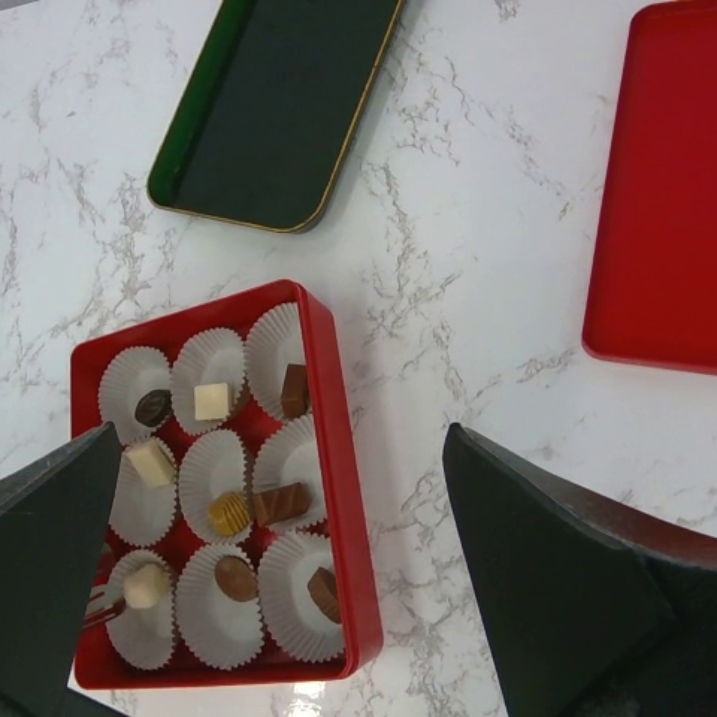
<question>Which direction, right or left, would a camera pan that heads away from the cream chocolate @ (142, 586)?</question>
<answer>right</answer>
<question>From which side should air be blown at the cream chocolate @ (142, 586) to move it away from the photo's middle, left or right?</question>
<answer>right</answer>
